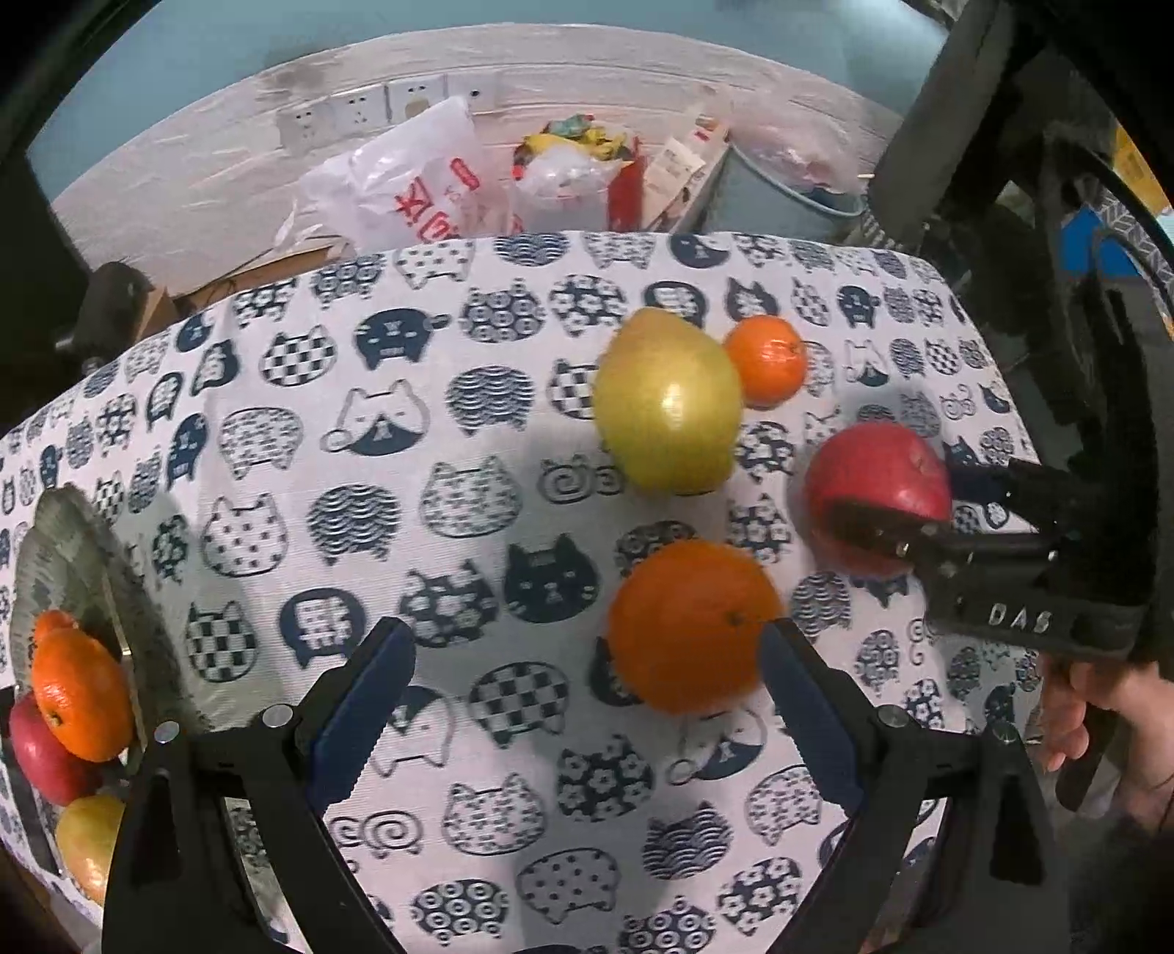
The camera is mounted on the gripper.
Width-wise, the yellow fruit at (x=666, y=402) comes in at 0.061 m.
From where the picture was taken, the dark red apple at (x=874, y=461) is about 0.158 m away.
Measured point to point, the dark red apple at (x=874, y=461) and the orange at (x=690, y=610) are 0.101 m apart.
